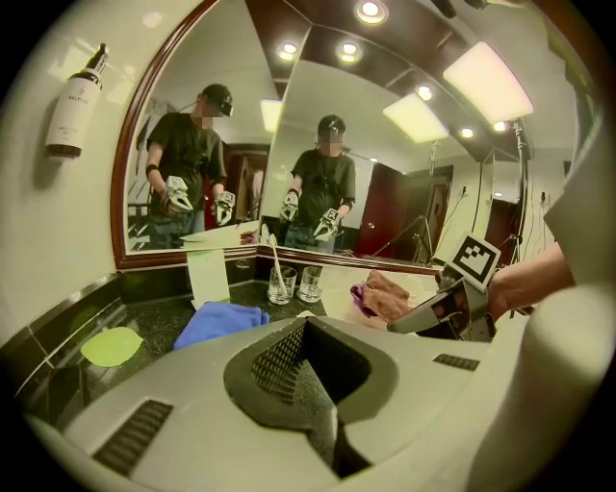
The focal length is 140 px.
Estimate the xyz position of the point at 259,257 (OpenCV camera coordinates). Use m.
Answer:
(-0.149, 0.042, 0.468)

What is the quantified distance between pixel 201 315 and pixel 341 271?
448 millimetres

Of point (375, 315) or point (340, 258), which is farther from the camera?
point (340, 258)

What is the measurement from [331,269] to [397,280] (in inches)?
12.77

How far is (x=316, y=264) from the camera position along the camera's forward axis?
0.498 metres

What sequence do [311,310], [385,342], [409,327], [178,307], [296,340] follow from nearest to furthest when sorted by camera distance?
1. [385,342]
2. [296,340]
3. [409,327]
4. [178,307]
5. [311,310]

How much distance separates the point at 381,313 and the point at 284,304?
0.269 m

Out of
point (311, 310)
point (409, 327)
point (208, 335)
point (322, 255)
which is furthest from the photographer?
point (322, 255)

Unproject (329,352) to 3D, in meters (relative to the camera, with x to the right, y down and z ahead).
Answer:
(0.016, 0.066, 0.076)

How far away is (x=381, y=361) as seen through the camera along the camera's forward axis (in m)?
0.045

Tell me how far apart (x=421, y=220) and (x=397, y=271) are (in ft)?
1.991

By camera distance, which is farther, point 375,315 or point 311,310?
point 311,310

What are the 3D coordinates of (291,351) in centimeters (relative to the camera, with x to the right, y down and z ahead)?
(-0.8, 6.9, 8.1)

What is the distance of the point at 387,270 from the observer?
21.66 inches

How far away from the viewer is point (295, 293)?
0.471 metres

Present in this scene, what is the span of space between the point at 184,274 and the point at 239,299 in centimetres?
16.3

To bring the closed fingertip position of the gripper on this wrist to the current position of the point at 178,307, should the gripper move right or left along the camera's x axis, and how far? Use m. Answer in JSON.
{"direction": "left", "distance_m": 0.320}

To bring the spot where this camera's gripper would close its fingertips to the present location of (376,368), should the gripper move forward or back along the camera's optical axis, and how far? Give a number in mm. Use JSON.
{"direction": "back", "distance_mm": 67}

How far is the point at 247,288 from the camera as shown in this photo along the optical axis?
438mm

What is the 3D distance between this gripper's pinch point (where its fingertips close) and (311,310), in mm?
324

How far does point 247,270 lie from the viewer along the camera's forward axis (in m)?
0.459

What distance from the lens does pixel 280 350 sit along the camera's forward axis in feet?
0.232

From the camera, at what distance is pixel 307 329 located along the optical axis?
0.098 meters

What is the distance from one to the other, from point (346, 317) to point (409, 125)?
126.0 cm

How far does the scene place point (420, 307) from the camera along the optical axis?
0.156m

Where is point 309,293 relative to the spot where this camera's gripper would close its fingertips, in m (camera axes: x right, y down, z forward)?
(0.008, 0.099, 0.326)

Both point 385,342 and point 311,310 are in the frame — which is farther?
point 311,310
